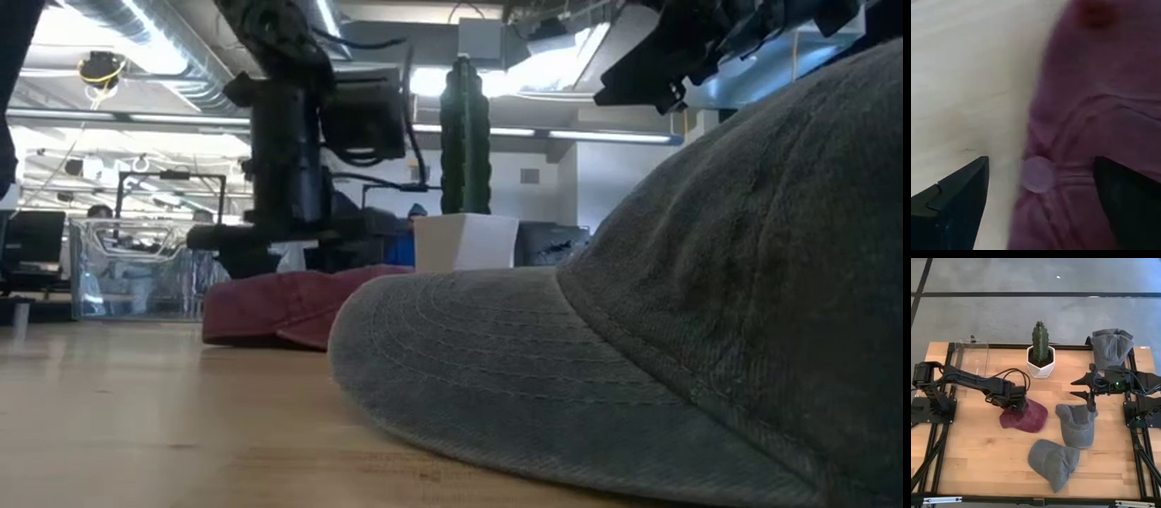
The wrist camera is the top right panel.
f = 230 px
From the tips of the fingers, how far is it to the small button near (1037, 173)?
Approximately 0.8 cm

